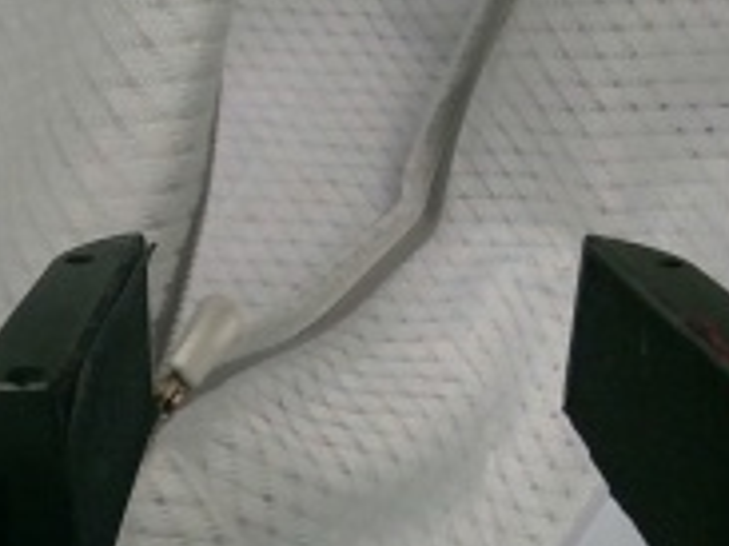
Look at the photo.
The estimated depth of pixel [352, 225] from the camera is 231 mm.
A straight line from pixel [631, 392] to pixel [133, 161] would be 99 mm long.
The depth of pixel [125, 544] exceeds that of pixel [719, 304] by 118 mm.
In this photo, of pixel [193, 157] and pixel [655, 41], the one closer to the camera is pixel [193, 157].
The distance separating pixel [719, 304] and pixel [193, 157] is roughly 98 mm.
